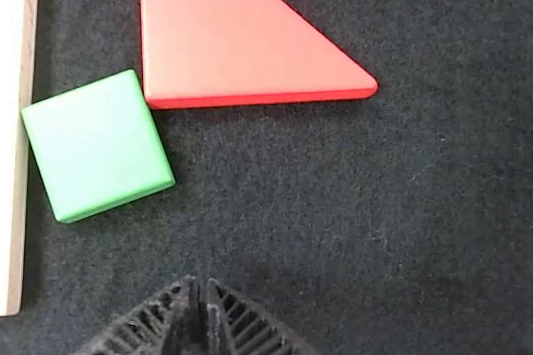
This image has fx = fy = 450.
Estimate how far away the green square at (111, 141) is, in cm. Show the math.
True size ~ 3.9 cm
Endpoints: (38, 168), (155, 126)
Size in pixels = sqrt((155 - 38)**2 + (168 - 126)**2) = 124 px
Depth = focal length * true size / size in pixels = 450 * 3.9 / 124 = 14.2 cm
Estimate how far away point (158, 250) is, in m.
0.149
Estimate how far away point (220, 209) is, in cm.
15.0
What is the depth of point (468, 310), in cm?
14.7
